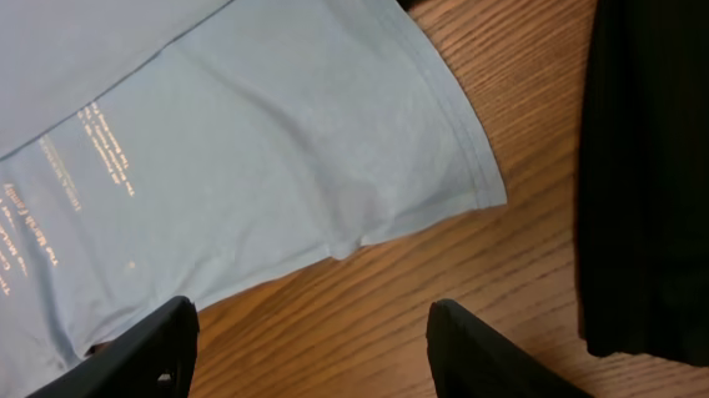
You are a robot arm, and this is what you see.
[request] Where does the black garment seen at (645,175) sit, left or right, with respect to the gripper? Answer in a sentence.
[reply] From the hand's current position, the black garment seen at (645,175) is to the right.
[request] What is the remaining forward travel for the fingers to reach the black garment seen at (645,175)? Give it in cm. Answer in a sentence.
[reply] To be level with the black garment seen at (645,175), the gripper must still advance 11.0 centimetres.
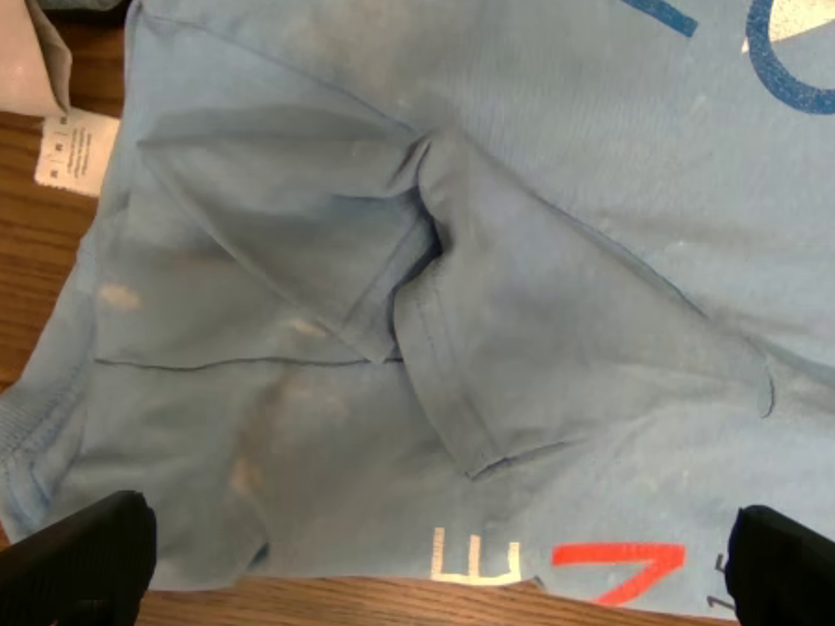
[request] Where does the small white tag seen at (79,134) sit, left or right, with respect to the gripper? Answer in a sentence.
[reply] From the hand's current position, the small white tag seen at (79,134) is to the left.
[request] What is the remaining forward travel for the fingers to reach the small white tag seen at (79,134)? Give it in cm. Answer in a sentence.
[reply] To be level with the small white tag seen at (79,134), the gripper must still advance 13.2 centimetres.
